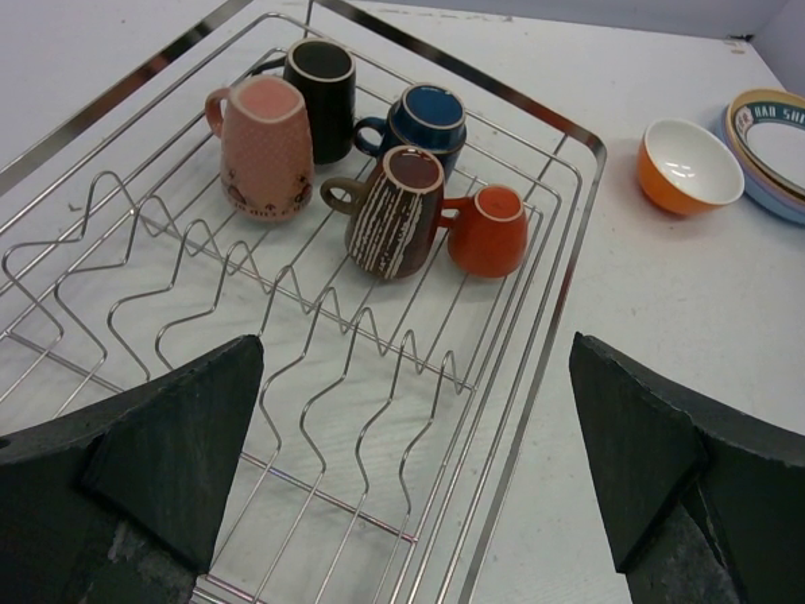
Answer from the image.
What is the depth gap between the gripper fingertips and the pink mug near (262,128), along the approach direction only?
21cm
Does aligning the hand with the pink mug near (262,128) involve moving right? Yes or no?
no
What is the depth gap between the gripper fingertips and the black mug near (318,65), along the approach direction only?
29cm
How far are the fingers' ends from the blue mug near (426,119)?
27cm
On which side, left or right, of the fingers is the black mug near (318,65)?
left
